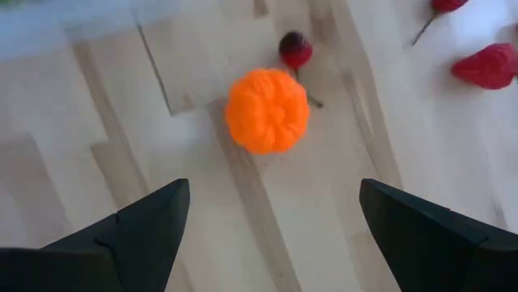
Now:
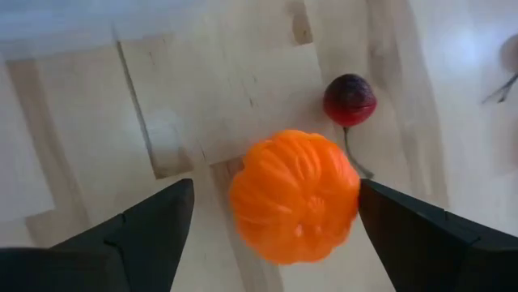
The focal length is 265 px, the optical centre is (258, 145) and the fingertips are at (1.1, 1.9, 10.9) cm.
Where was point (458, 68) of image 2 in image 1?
[381, 22]
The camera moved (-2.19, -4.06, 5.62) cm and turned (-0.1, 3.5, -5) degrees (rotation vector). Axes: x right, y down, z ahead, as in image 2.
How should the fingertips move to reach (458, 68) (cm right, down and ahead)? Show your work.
Same point in image 1: (381, 22)
Lens distortion: small
With the camera's turn undone = (381, 22) rotated by (0.1, -3.5, 5) degrees = (372, 35)
Shift in x = 372 - 458 = -86 px
Pixels from centre = 372 - 258 = 114 px
Depth = (focal length * move right - pixels from centre * move ahead) / shift = (265 * (-2.19) - 114 * 5.62) / (-86) = (-580.35 - 640.68) / (-86) = -1221.03 / (-86) = 14.2 cm
Right of the camera ≈ 10.9 cm
Down from the camera ≈ -4.2 cm
Offset = (right, down, depth) - fingertips = (10.9, -4.2, 14.2) - (1.1, 1.9, 10.9) = (9.8, -6.1, 3.3) cm
Would closing now pinch that exact spot? no
